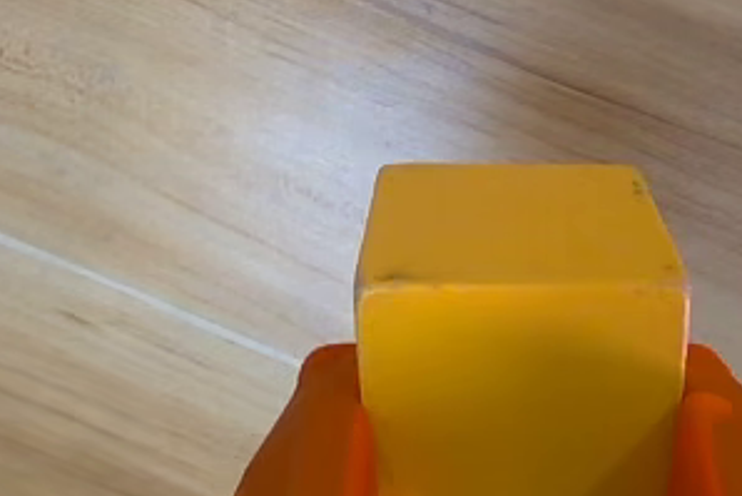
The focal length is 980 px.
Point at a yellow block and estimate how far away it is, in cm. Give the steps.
Location: (519, 290)
Edges: (359, 356), (683, 356)
Span in the image = 683 - 359 = 324 px
Actual span ≈ 4.0 cm
Distance = focal length × actual span / span in the image = 980 × 4.0 / 324 = 12.1 cm
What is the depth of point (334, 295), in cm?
26.3
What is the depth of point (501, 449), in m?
0.128
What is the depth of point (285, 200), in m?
0.255
